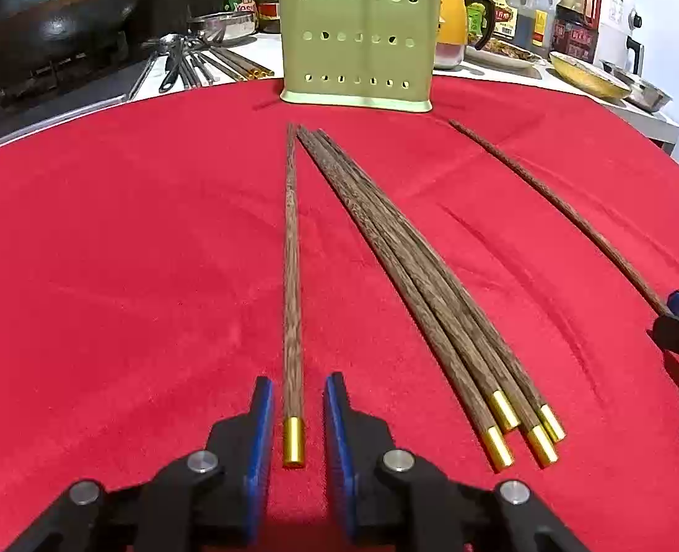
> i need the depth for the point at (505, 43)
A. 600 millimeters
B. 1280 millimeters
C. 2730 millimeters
A
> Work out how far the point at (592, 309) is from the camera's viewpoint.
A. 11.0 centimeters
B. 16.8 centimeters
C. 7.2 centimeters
B
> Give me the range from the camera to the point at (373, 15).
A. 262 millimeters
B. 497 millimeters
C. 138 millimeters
A
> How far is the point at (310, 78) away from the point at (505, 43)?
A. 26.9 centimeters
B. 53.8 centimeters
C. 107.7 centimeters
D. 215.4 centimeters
B
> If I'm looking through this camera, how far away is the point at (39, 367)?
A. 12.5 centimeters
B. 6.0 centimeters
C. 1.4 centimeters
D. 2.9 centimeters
A
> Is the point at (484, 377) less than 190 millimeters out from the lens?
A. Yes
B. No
A
